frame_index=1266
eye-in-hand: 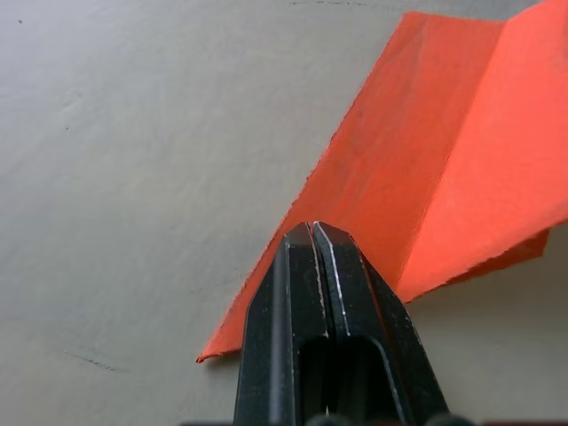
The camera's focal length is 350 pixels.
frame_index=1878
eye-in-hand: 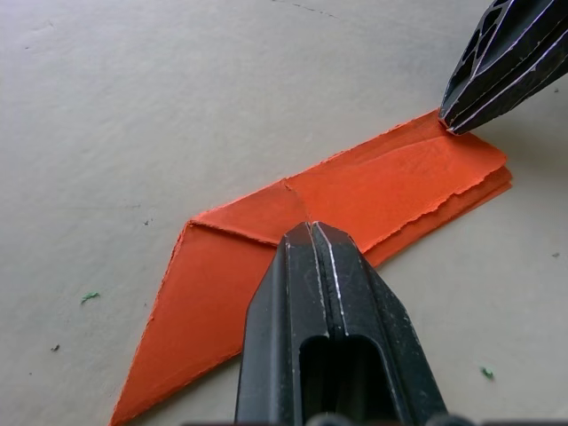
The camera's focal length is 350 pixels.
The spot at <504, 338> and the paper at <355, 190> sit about 6.4 centimetres from each other.
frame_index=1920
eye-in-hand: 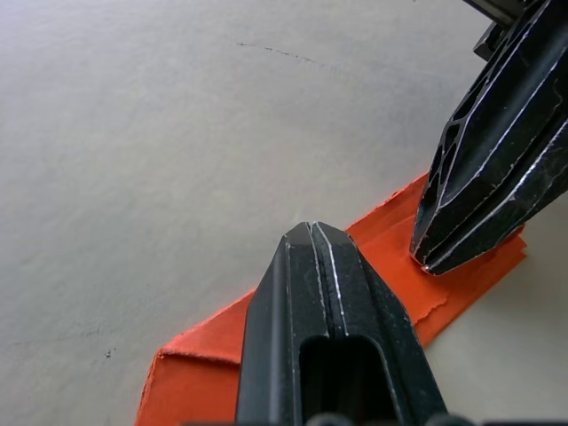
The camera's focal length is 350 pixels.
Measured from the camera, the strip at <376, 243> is 11.2 centimetres away.
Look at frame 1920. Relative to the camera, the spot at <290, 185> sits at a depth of 11.9 centimetres.
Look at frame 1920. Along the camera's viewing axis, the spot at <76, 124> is 12.1 centimetres out.
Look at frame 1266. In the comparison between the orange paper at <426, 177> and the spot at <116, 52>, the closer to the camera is the orange paper at <426, 177>.
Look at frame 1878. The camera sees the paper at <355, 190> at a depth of 12.1 centimetres.
